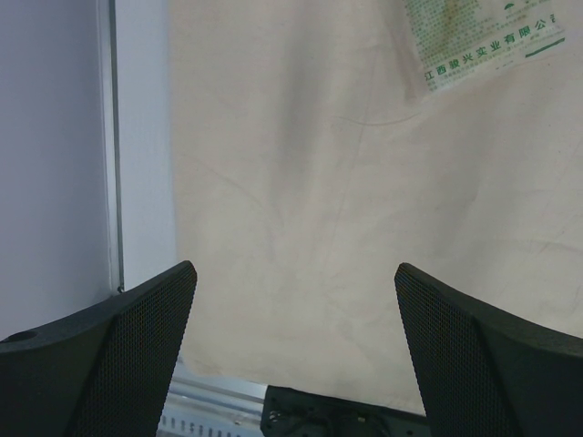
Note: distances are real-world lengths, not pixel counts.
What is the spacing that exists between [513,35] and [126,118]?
0.920ft

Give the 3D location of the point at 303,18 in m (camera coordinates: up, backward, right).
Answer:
(0.139, -0.242, 0.004)

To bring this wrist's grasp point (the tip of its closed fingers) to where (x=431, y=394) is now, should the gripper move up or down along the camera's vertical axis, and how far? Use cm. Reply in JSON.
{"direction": "down", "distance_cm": 3.4}

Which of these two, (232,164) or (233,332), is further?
(233,332)

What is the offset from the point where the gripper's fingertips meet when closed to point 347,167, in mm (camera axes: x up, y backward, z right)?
(61, -125, 39)

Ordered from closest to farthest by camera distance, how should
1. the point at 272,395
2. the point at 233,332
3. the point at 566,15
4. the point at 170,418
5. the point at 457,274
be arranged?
the point at 566,15 < the point at 457,274 < the point at 233,332 < the point at 272,395 < the point at 170,418

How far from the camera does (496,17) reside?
0.656 ft

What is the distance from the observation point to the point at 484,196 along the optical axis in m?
0.265

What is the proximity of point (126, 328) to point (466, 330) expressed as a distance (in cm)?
8.7

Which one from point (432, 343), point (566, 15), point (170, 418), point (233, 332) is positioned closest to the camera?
point (432, 343)

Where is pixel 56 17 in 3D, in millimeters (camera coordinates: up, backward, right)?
(153, -265, -182)

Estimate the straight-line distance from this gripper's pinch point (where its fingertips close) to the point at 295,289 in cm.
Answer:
17.6

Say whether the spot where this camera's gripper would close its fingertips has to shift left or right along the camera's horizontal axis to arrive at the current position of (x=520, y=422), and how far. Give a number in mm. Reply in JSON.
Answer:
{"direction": "right", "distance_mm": 44}

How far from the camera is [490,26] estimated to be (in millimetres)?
202

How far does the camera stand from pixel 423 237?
11.16 inches

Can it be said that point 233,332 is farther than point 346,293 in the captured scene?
Yes

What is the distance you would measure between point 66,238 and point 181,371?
0.181 metres

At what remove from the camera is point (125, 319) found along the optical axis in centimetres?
9.0

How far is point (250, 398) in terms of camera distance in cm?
37.9

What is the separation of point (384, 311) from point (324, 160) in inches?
5.66

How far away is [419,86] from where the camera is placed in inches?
9.63

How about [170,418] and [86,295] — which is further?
[170,418]

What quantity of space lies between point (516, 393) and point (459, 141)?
0.720ft

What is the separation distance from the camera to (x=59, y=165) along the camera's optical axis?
0.979ft

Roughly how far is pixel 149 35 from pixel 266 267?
20.5 cm

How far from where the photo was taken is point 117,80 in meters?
0.281

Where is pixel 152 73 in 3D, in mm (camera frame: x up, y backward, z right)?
(115, -273, -113)
